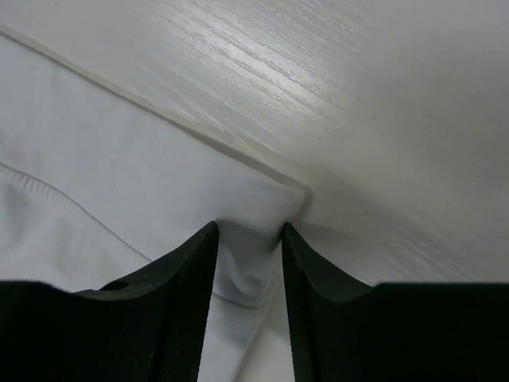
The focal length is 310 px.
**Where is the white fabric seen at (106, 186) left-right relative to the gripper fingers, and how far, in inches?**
Left: 3.1 inches.

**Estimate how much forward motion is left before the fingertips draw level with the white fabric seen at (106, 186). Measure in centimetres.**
2.9 centimetres.

